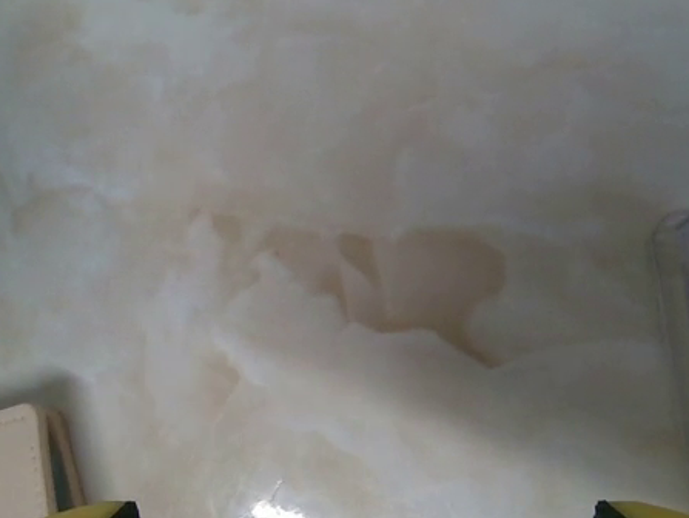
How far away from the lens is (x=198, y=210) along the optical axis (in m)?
0.162

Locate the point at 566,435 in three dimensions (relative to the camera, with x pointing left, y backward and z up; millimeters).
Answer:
(-46, -120, -36)

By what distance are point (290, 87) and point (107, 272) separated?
0.074 metres

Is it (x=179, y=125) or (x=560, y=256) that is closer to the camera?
(x=560, y=256)

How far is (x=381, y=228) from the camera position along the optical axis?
0.140m

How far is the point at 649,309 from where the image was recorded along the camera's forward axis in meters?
0.116

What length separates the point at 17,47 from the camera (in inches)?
7.60

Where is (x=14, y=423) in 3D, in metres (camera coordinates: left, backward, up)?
(0.094, -0.171, -0.047)

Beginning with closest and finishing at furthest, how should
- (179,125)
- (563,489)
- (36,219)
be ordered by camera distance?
1. (563,489)
2. (179,125)
3. (36,219)

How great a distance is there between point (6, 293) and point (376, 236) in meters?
0.124

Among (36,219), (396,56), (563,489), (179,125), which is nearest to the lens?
(563,489)

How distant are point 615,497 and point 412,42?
10.6 centimetres

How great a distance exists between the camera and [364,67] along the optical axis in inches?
5.67

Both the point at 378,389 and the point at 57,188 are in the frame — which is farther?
the point at 57,188

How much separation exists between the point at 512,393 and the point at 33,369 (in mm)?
143

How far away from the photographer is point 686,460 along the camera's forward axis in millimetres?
111

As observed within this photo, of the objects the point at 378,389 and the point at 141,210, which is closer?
the point at 378,389

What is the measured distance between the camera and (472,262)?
13.1 cm

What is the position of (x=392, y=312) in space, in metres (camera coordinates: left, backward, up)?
(-0.011, -0.138, -0.012)

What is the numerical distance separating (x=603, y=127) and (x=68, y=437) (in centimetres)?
16.4

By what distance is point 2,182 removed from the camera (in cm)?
19.3

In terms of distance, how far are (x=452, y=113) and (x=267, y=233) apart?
53mm

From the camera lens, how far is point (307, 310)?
14.7 centimetres
